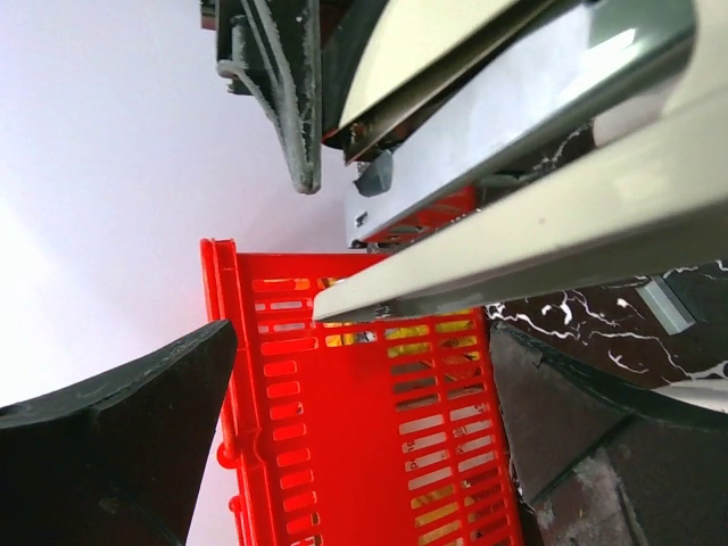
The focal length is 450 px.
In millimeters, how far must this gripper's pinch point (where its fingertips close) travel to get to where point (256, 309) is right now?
192

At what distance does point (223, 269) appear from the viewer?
307 mm

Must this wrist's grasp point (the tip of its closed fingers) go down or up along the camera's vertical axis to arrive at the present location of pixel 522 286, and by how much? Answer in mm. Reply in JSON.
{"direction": "up", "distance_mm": 18}

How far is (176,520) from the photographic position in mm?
107

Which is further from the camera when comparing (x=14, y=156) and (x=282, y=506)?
(x=14, y=156)

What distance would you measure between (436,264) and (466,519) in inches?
14.81

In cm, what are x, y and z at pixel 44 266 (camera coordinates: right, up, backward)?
(-39.0, 1.3, -53.4)

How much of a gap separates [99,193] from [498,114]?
61.2cm

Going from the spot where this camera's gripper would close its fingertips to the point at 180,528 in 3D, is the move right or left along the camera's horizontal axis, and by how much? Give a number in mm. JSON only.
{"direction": "left", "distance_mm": 44}

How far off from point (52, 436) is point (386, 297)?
0.055 m

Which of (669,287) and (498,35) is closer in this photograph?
(498,35)

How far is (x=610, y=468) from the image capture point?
3.04 inches

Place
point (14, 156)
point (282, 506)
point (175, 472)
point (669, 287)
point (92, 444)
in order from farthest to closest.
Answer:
point (14, 156)
point (282, 506)
point (669, 287)
point (175, 472)
point (92, 444)

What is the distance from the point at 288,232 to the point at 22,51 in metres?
0.381

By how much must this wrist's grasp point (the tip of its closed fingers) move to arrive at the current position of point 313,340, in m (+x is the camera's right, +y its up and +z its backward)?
(-0.038, -0.029, -0.189)

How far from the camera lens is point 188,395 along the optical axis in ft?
0.366

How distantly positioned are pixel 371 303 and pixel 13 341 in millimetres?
610

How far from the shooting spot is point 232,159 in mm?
617

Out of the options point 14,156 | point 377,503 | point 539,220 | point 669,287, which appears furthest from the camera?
point 14,156

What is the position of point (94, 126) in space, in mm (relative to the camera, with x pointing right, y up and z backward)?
(-341, 190, -553)

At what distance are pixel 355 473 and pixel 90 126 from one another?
1.722 feet

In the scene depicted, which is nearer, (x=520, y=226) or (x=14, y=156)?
(x=520, y=226)

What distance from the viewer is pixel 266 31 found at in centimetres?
11.2

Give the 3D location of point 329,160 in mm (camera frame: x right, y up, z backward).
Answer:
(-55, 176, -672)

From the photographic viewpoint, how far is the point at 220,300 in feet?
0.993

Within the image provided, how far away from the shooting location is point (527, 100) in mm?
59

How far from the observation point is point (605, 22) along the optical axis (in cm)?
5.0
